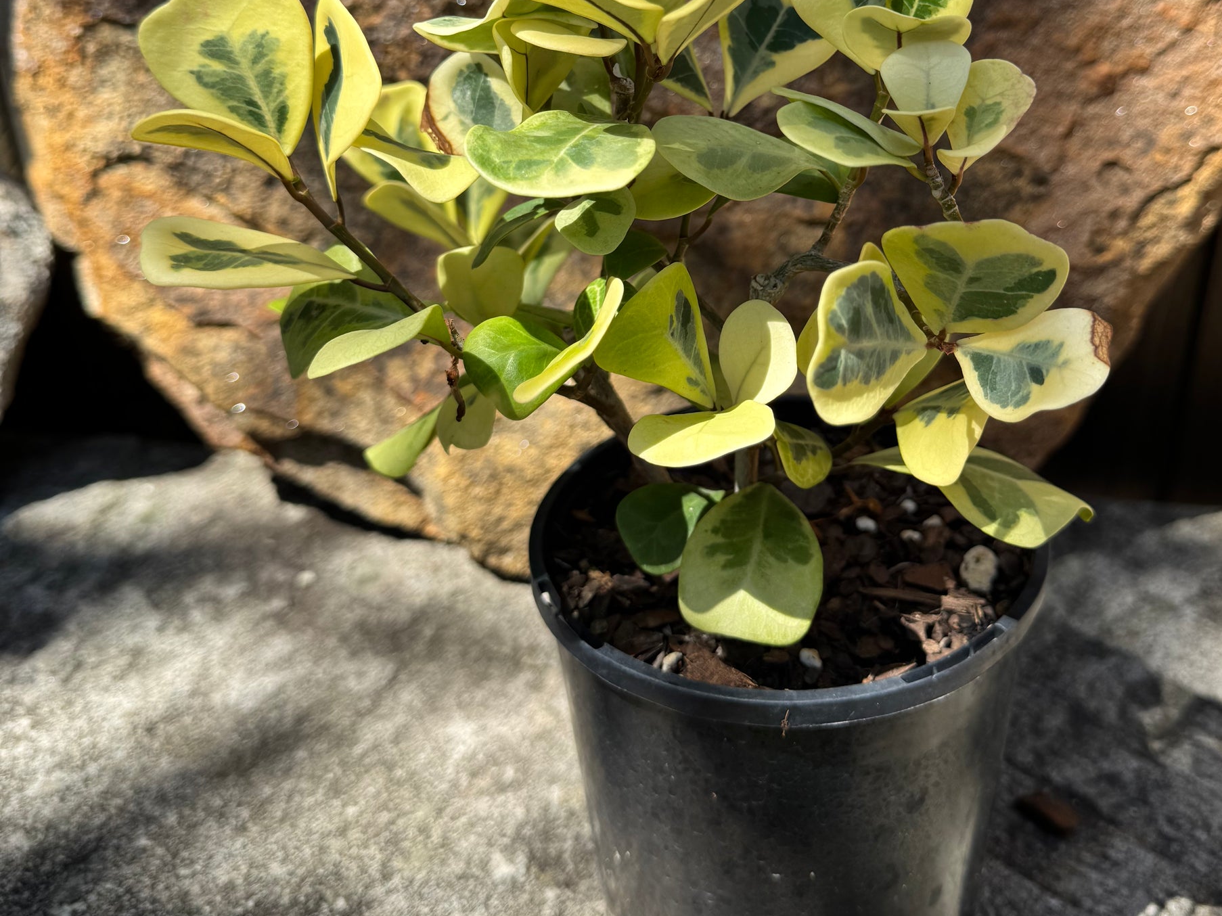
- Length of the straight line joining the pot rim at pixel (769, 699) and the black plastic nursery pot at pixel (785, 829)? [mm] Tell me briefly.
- approx 51 mm
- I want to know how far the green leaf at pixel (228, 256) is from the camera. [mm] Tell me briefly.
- I'd estimate 432 mm.
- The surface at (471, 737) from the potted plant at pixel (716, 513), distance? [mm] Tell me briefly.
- My estimate is 224 mm.
